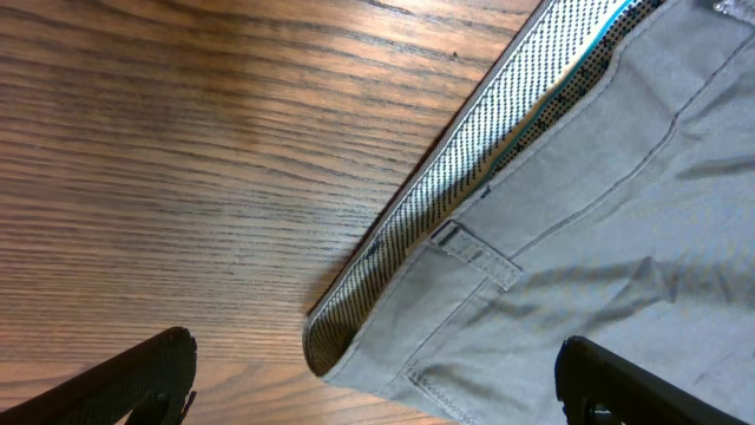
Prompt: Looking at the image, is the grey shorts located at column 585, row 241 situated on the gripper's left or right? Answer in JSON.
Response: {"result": "right"}

